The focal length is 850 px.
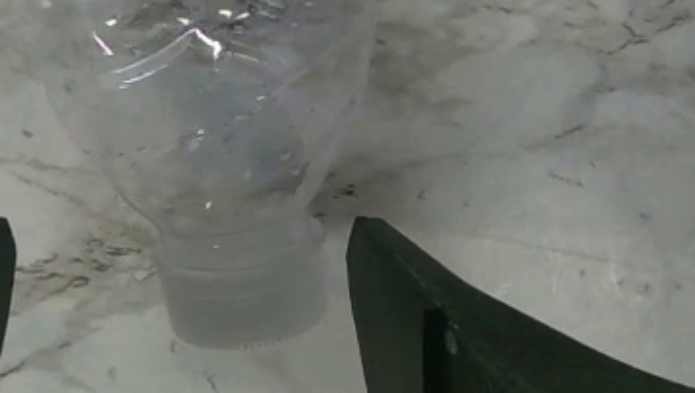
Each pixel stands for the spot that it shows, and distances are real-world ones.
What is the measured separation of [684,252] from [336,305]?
0.240 feet

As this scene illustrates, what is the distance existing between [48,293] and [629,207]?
0.436 ft

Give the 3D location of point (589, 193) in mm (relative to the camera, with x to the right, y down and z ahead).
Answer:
(49, -1, 186)

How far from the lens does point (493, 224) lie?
0.19m

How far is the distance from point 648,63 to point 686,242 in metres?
0.04

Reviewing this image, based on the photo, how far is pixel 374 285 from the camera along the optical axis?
13.3cm

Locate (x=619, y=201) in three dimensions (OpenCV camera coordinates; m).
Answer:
(0.055, 0.001, 0.186)

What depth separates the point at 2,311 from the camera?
136 millimetres

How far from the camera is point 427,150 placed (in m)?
0.18

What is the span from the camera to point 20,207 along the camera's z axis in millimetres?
195

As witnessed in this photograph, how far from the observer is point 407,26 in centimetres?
17.7

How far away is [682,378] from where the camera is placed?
0.650 feet

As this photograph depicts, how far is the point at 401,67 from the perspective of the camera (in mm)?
180

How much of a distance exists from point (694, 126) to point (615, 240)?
28mm

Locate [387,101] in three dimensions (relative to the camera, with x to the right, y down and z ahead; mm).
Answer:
(8, -20, 182)

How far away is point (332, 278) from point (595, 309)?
0.184 feet

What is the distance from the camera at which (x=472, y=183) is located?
0.19 meters
